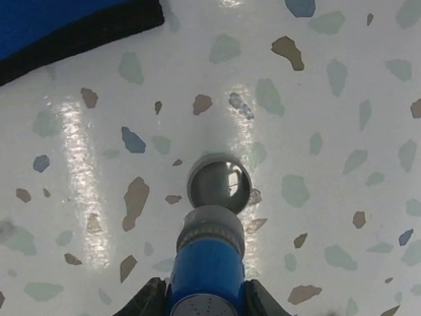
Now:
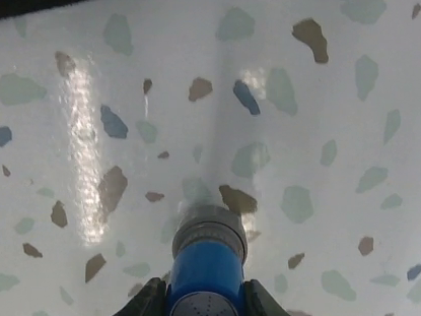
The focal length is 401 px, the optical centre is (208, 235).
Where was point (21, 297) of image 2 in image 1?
[66, 302]
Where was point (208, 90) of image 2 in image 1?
[209, 104]
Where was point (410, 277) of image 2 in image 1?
[402, 243]
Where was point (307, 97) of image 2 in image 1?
[291, 99]
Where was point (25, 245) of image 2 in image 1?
[67, 255]
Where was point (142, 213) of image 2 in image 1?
[164, 215]
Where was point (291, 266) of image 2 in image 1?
[297, 246]
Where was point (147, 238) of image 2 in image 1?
[170, 236]
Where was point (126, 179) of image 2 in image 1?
[148, 187]
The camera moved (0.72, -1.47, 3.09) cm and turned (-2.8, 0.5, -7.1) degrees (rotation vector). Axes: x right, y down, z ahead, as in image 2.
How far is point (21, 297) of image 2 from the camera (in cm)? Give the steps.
Same point in image 1: (66, 302)
Lens distortion: small
With the camera's turn undone = (66, 302) rotated by (2.8, -0.5, 7.1) degrees = (57, 264)
Disparity in x = 57 - 21 = 36 px
Pixels from centre = 57 - 208 = -151 px
Depth = (focal length × move right - pixels from centre × move ahead) / disparity = (401 × 0.72 - (-151) × 3.09) / 36 = (288.72 - (-466.59)) / 36 = 755.31 / 36 = 21.0 cm
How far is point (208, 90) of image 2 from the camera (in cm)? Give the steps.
Same point in image 1: (209, 104)
Lens distortion: small
With the camera's turn undone = (209, 104) rotated by (2.8, -0.5, 7.1) degrees = (223, 83)
Disparity in x = 223 - 208 = 15 px
Pixels from centre = 223 - 208 = 15 px
Depth = (focal length × move right - pixels from centre × move ahead) / disparity = (401 × 0.72 - 15 × 3.09) / 15 = (288.72 - 46.35) / 15 = 242.37 / 15 = 16.2 cm
